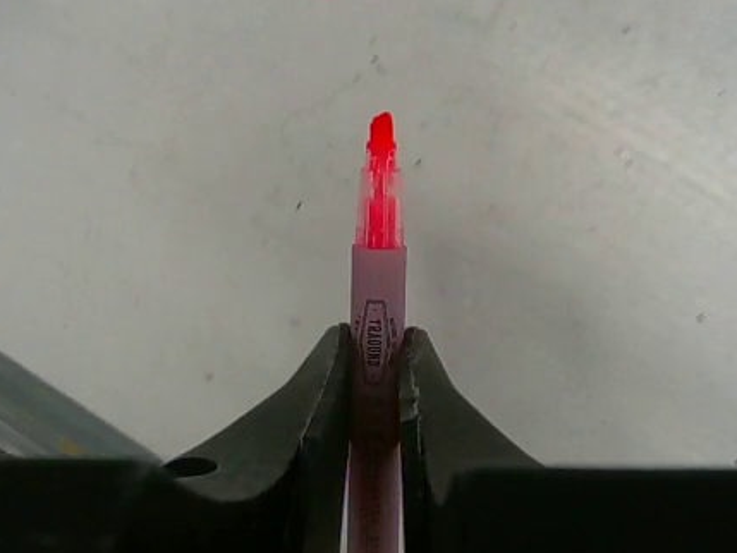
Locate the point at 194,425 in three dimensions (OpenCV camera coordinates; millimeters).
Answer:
(-60, 52, 238)

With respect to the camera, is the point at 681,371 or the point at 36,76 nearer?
the point at 681,371

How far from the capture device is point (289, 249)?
8.79 inches

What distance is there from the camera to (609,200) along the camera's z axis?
0.638 ft

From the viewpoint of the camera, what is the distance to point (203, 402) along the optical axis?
23.6 centimetres

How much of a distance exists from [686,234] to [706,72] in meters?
0.046

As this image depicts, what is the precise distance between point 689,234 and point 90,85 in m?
0.203

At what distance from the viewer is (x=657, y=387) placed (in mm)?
195

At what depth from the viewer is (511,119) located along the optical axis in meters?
0.200

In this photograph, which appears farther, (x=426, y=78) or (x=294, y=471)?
(x=426, y=78)

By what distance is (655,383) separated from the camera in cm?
19.5

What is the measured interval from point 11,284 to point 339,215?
129 millimetres

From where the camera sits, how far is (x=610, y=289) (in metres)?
0.196

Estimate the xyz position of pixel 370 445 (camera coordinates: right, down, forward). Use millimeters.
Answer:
(1, 35, 139)

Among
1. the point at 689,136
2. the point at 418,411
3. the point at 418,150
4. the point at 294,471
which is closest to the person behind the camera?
the point at 294,471

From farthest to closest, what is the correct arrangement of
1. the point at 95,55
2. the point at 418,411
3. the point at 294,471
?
the point at 95,55 > the point at 418,411 > the point at 294,471

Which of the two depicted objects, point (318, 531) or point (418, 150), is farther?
point (418, 150)

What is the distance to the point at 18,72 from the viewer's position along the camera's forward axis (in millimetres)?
246

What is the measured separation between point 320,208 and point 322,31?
5.6 cm

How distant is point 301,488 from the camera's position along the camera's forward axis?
74mm

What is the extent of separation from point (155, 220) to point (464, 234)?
0.107 metres

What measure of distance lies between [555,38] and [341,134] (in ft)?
0.235

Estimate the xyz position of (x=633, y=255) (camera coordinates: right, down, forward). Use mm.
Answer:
(78, -6, 194)
